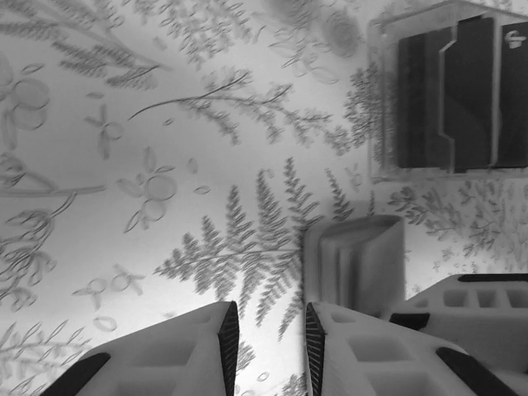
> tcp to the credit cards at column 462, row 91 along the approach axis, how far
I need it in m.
0.13 m.
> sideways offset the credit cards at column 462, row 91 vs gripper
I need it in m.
Right by 0.12 m.
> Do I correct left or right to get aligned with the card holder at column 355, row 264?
Right.
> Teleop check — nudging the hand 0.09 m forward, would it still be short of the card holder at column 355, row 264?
Nope.
